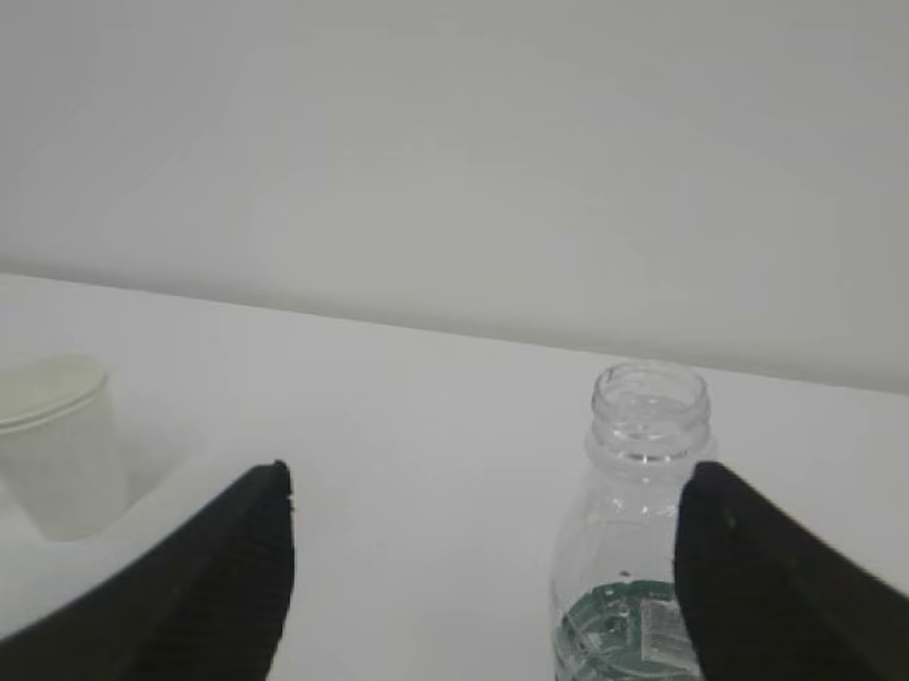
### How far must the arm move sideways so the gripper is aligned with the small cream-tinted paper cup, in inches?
8.3 inches to the left, approximately.

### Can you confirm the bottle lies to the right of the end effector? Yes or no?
yes

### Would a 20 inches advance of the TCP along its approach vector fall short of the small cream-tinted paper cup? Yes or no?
no

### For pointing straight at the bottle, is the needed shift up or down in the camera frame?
I'd say down.

